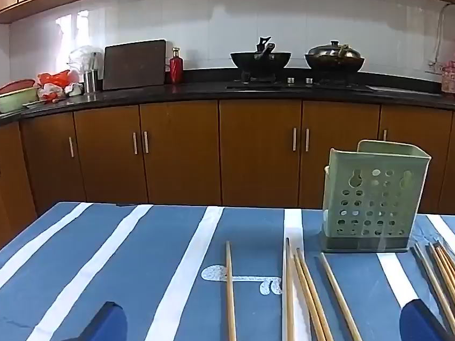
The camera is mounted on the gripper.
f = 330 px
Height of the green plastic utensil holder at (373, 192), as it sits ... 144 mm.
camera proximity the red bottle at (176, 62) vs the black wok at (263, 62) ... The black wok.
